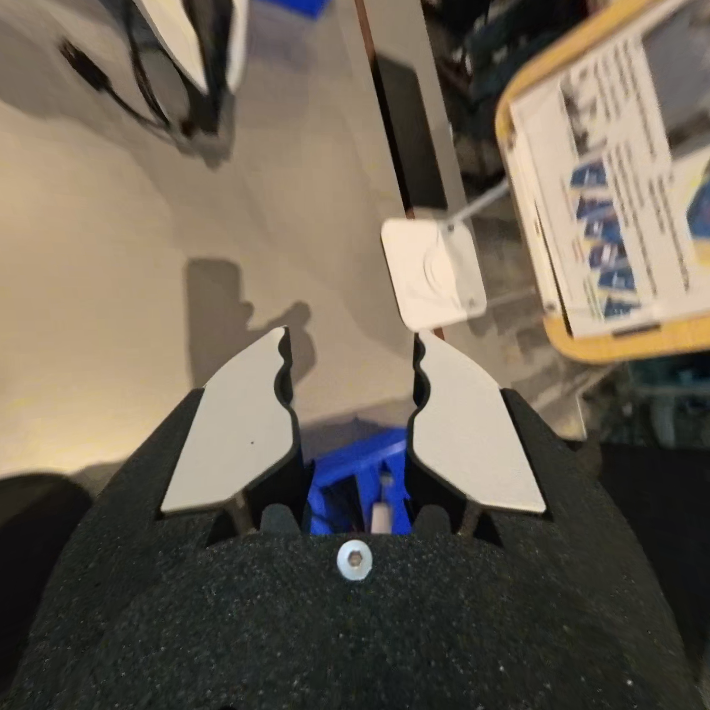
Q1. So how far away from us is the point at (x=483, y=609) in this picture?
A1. Approx. 4.3 centimeters.

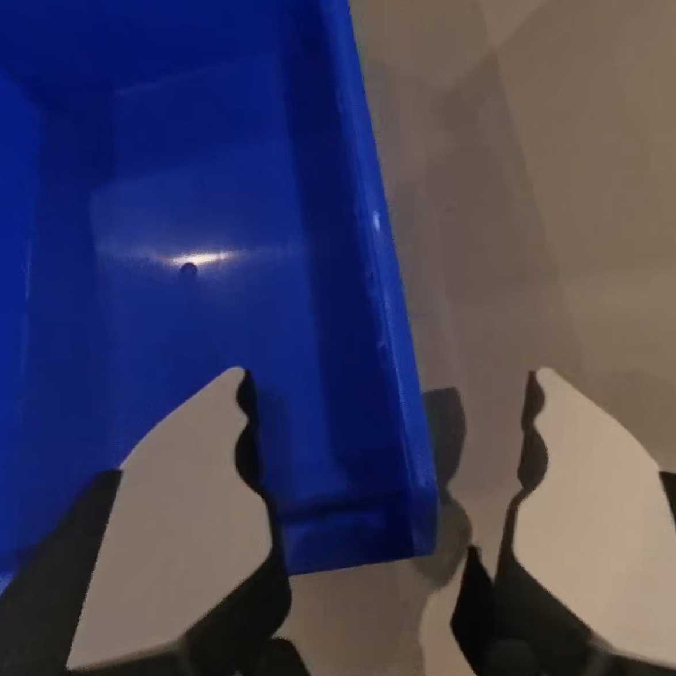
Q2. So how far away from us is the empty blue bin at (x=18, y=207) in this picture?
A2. Approx. 28.8 centimeters.

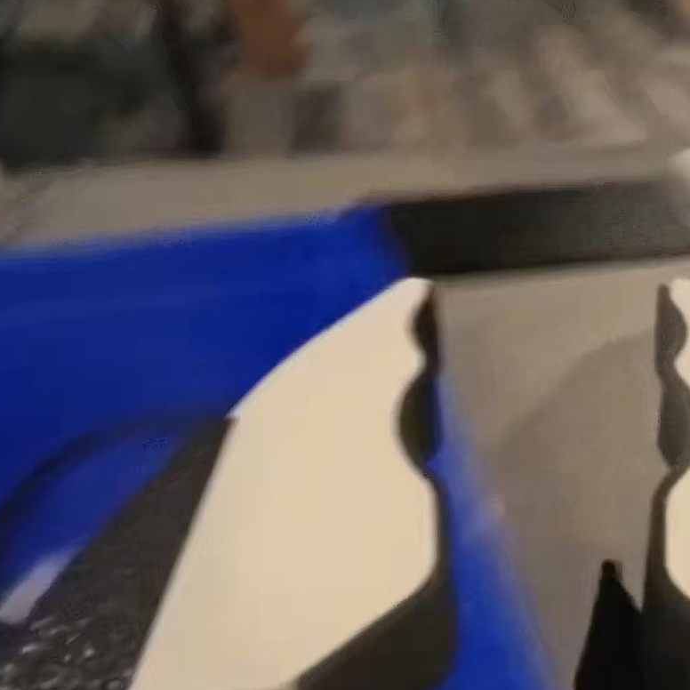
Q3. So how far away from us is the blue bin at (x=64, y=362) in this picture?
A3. Approx. 36.2 centimeters.

